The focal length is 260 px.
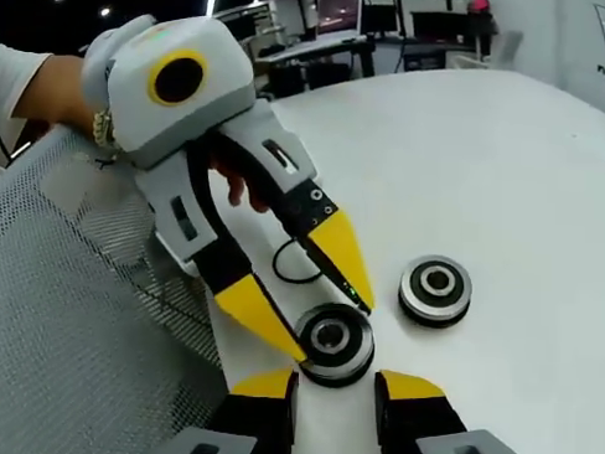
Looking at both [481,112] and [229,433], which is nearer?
[229,433]

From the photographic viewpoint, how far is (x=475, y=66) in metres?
1.182

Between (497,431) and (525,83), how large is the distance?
920 millimetres

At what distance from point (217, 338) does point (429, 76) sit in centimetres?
71.3

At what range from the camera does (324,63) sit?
2.230m

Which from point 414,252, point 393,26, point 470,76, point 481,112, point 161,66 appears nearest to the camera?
point 161,66

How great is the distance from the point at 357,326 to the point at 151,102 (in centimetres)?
14.2

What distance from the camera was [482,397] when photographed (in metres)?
0.088

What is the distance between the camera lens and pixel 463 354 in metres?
0.109

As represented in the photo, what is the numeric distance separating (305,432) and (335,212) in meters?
0.111

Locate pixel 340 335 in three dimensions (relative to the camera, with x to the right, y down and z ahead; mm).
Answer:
(18, 53, 120)

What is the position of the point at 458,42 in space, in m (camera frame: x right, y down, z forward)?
(1.272, -1.657, 1.572)

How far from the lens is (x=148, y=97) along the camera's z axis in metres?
0.090

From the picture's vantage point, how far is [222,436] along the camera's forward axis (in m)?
0.054

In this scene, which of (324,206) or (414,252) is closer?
(324,206)

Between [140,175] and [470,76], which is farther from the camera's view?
[470,76]

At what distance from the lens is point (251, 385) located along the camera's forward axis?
8.8 centimetres

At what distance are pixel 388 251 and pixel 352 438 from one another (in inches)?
4.80

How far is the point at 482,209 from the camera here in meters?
0.180

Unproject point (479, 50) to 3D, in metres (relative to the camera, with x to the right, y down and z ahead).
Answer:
(1.381, -1.519, 1.436)

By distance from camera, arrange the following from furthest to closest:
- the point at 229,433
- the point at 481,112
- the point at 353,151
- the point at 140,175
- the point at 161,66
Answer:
the point at 481,112, the point at 353,151, the point at 140,175, the point at 161,66, the point at 229,433

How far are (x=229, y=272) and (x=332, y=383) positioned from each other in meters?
0.074

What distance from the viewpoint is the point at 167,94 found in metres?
0.095
